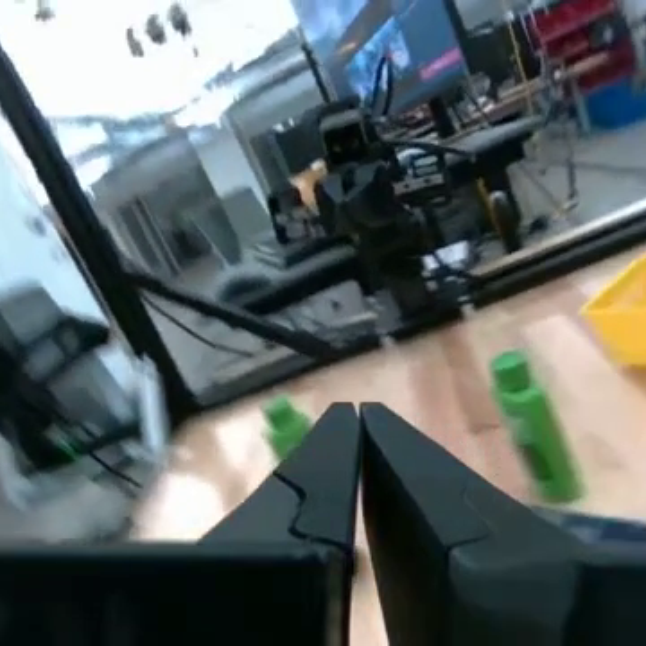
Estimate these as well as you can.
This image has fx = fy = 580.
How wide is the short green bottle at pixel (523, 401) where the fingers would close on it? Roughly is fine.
Just about 0.03 meters.
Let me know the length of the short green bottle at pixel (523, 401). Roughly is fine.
0.10 meters end to end.
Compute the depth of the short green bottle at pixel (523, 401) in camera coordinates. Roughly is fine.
It's 0.35 meters away.
